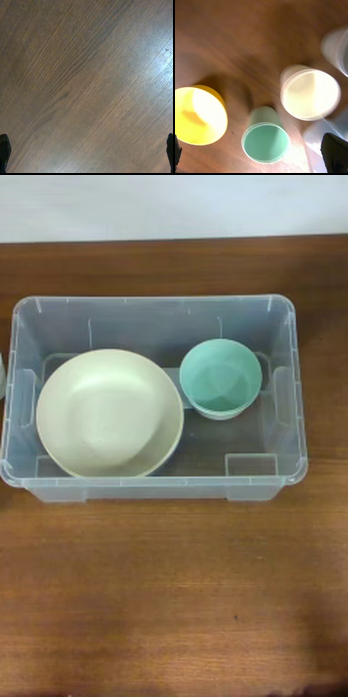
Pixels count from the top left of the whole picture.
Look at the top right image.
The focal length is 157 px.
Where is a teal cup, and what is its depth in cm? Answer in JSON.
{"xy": [265, 141], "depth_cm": 30.3}
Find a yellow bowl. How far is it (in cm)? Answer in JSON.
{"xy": [194, 115], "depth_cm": 33.5}
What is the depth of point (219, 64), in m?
0.297
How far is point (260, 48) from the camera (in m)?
0.286
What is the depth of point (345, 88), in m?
0.307
